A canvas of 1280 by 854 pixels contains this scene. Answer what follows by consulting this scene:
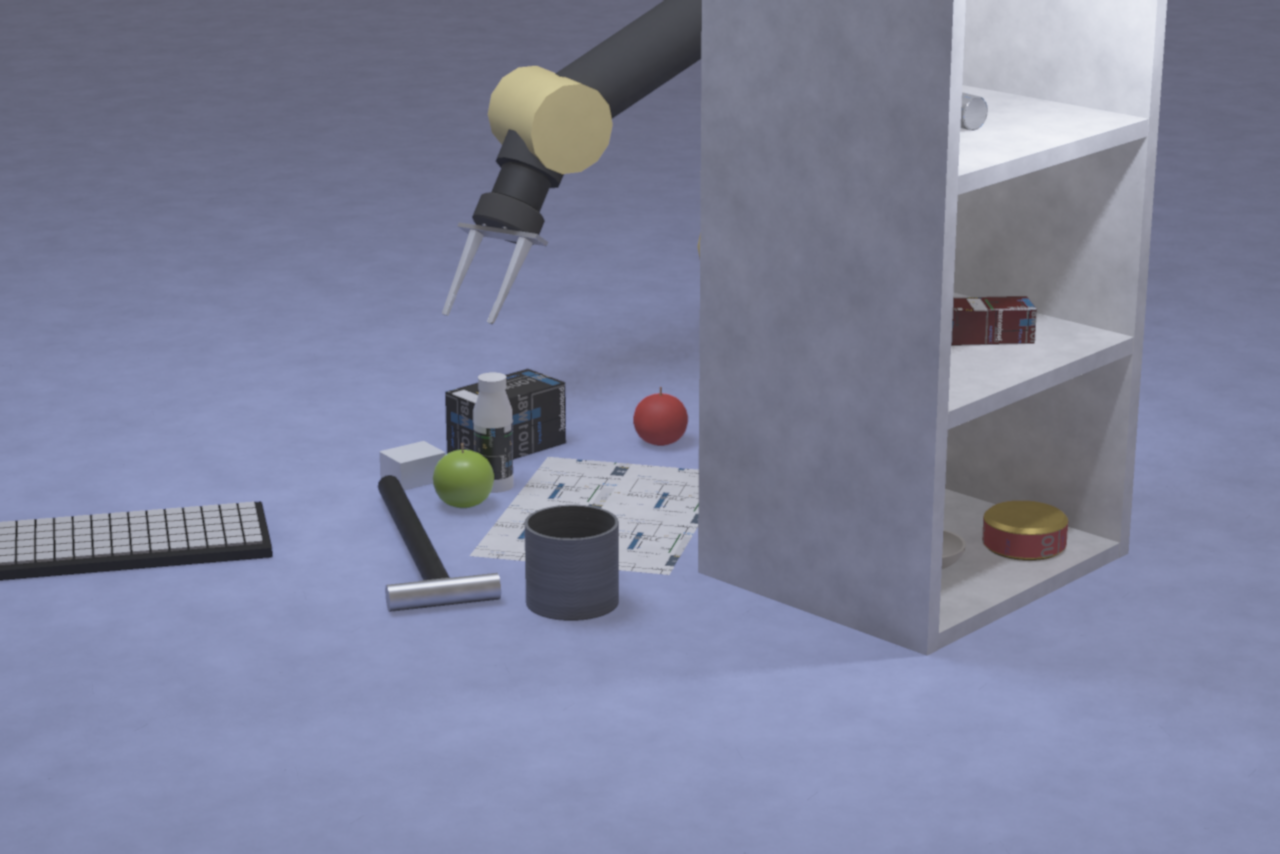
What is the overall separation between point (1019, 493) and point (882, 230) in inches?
19.17

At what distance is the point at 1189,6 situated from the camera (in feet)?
17.91

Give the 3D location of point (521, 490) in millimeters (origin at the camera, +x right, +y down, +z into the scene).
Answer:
(-129, 69, 2785)

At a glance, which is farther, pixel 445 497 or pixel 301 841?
pixel 445 497

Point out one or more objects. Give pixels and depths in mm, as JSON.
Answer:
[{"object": "hammer", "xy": [428, 562], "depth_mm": 2533}, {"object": "mug", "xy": [571, 562], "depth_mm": 2439}]

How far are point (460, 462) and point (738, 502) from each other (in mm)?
353

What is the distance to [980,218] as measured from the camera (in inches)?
103.09

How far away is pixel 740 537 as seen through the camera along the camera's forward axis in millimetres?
2517

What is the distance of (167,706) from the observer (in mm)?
2286

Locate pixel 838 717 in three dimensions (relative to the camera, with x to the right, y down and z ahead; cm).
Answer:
(17.6, 25.8, 226.4)

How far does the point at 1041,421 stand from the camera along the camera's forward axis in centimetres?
262.9

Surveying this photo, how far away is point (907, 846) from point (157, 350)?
59.96 inches

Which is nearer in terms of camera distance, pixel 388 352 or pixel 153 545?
pixel 153 545

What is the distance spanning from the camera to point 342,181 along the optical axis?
4.06m

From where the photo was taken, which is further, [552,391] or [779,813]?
[552,391]

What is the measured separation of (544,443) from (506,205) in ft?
0.91

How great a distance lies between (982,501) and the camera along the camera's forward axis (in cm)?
270.7

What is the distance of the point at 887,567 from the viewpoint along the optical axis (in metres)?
2.39
